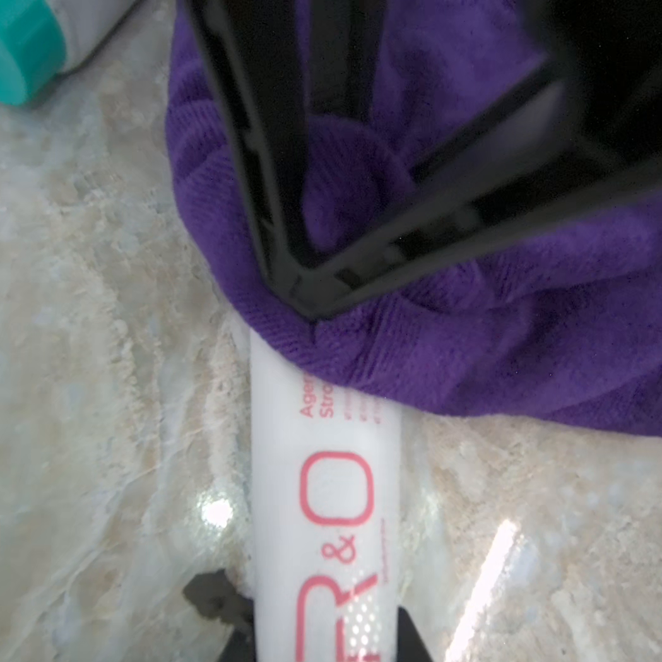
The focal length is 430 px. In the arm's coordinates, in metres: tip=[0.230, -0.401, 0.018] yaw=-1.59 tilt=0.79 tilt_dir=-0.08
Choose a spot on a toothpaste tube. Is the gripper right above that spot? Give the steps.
Toothpaste tube: pixel (325, 524)
Where the gripper would land: (328, 619)
Gap right in the image ≈ -0.001 m
Gap up in the image ≈ 0.018 m
Image right, in the arm's axes = (cos(yaw), sin(yaw)) = (cos(-1.59), sin(-1.59)) = (-0.019, -1.000)
Image up, in the arm's axes = (-sin(yaw), cos(yaw)) = (1.000, -0.019)
Move = gap right × image right + gap up × image up = -0.001 × (-0.019, -1.000) + 0.018 × (1.000, -0.019) = (0.018, 0.001) m
Goal = tip + move = (0.230, -0.401) + (0.018, 0.001) = (0.248, -0.400) m
Length of the move = √(0.018² + 0.001²) = 0.018 m
Lined up (within 0.02 m)? 0.018 < 0.02, so yes
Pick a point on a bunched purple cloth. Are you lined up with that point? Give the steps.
Bunched purple cloth: pixel (515, 353)
Where the gripper would land: (328, 619)
Gap right in the image ≈ 0.045 m
Gap up in the image ≈ 0.056 m
Image right, in the arm's axes = (cos(yaw), sin(yaw)) = (cos(-1.59), sin(-1.59)) = (-0.019, -1.000)
Image up, in the arm's axes = (-sin(yaw), cos(yaw)) = (1.000, -0.019)
Move = gap right × image right + gap up × image up = 0.045 × (-0.019, -1.000) + 0.056 × (1.000, -0.019) = (0.055, -0.046) m
Goal = tip + move = (0.230, -0.401) + (0.055, -0.046) = (0.285, -0.447) m
Length of the move = √(0.055² + (-0.046)²) = 0.072 m
Lined up (within 0.02 m)? 0.072 ≥ 0.02, so no
